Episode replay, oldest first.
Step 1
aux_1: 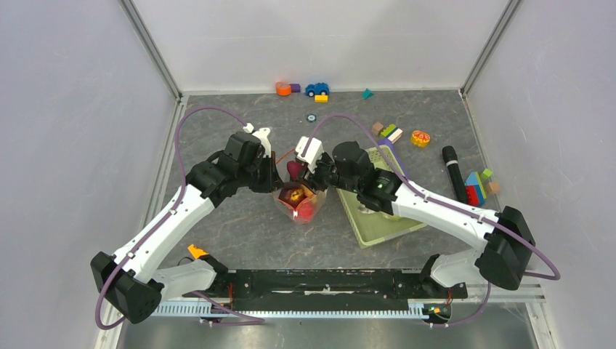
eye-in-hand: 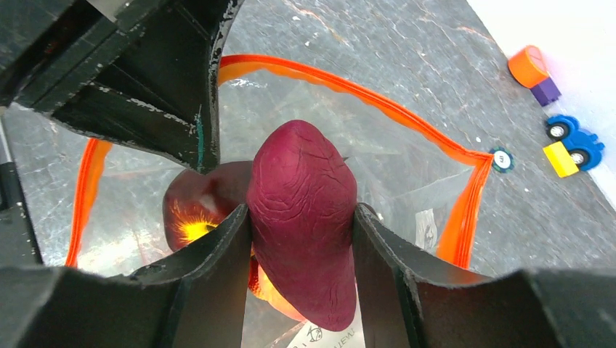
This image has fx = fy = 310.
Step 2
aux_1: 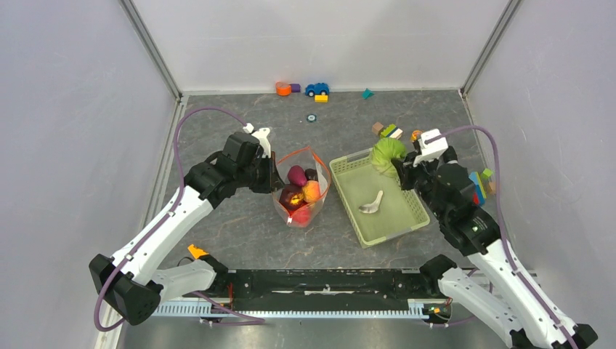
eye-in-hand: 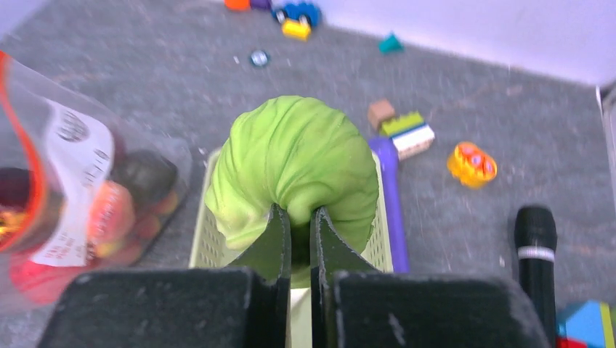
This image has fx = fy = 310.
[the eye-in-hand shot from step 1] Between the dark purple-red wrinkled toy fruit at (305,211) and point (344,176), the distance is 2.3 centimeters.
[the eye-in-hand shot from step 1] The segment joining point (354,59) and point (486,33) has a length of 26.1 centimeters.
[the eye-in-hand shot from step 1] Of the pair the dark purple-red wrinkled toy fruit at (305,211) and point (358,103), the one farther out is point (358,103).
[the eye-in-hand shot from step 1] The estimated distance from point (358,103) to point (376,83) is 4.8 centimeters.
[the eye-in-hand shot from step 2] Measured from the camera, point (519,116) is 52.1 centimeters away.
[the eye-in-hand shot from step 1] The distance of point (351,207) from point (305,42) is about 38.1 centimeters.
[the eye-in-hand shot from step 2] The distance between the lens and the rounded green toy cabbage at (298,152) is 13.4 centimeters.
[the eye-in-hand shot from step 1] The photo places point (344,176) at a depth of 13.1 centimeters.
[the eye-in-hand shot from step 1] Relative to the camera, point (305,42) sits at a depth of 45.4 centimeters.
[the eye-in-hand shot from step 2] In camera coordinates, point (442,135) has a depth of 50.2 centimeters.
